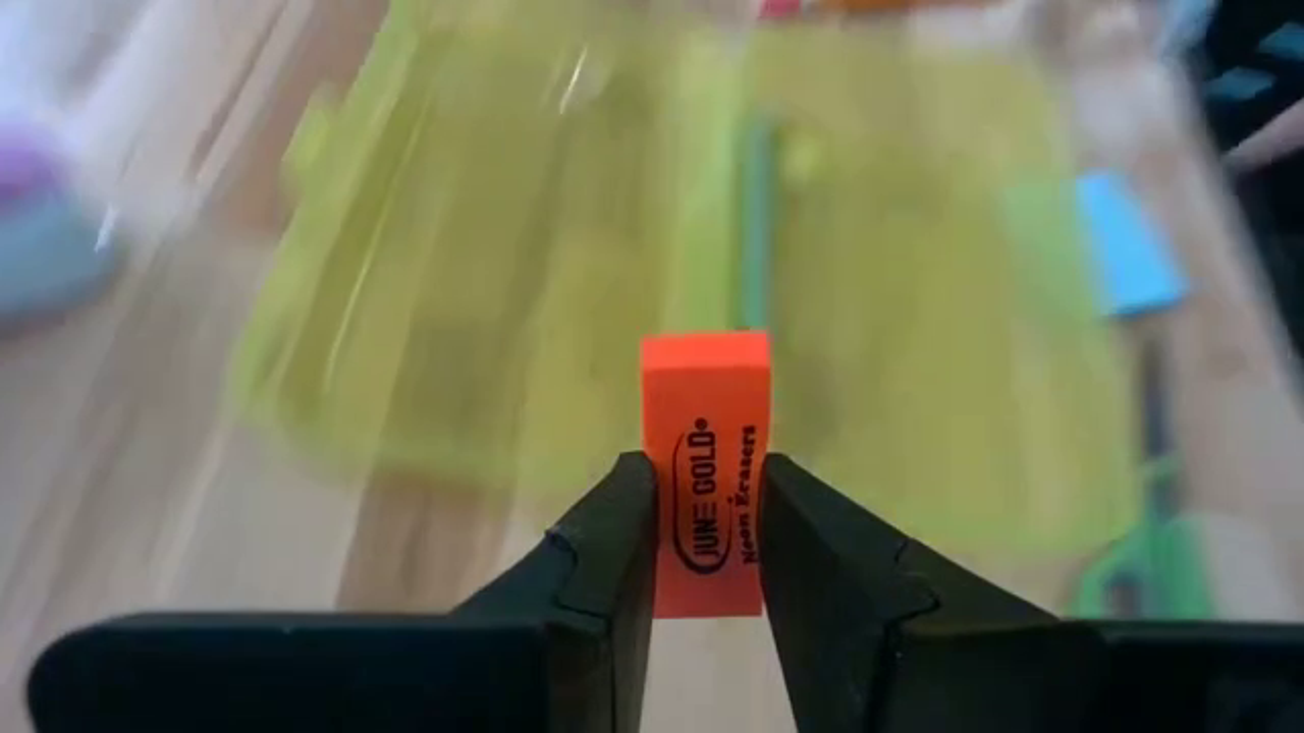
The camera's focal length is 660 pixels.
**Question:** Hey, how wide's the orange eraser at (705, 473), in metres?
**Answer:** Around 0.016 m across.

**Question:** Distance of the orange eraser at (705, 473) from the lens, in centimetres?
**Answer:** 10.0 cm or so.

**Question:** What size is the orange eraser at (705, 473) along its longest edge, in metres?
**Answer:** Probably 0.046 m.

